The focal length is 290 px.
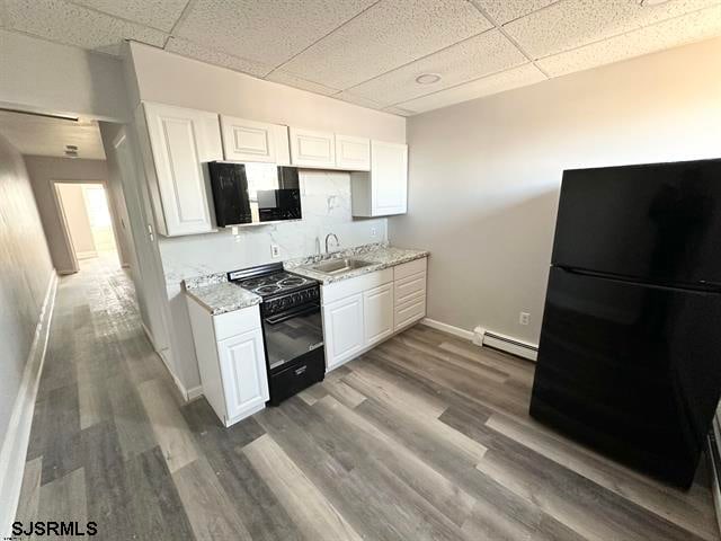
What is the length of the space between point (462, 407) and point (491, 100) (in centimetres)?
268

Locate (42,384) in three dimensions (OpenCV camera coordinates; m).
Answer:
(-2.88, 1.03, 2.58)

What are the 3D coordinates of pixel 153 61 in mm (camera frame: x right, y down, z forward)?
(-1275, -1289, 1758)

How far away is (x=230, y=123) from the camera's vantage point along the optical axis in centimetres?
201

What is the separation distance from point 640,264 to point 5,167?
22.8ft

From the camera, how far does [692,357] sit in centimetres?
141

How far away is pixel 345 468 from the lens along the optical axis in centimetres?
173

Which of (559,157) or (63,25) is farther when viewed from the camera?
(559,157)

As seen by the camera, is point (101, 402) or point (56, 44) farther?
point (101, 402)

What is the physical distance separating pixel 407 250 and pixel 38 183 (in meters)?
8.02

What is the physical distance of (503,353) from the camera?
9.55ft

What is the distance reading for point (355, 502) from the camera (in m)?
1.54

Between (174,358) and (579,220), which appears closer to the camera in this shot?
(579,220)

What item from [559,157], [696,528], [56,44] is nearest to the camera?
[696,528]

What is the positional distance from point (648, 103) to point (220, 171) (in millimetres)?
2962

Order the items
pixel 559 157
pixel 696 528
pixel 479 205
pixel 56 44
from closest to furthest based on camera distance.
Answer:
1. pixel 696 528
2. pixel 56 44
3. pixel 559 157
4. pixel 479 205

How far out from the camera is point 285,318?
214cm

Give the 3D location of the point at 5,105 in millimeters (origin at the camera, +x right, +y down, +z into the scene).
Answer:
(-1973, -916, 1582)

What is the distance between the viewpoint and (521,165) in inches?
99.8

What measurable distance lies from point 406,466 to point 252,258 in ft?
6.41

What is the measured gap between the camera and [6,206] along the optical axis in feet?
11.4

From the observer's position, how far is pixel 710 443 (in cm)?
172

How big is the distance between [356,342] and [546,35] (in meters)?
2.59
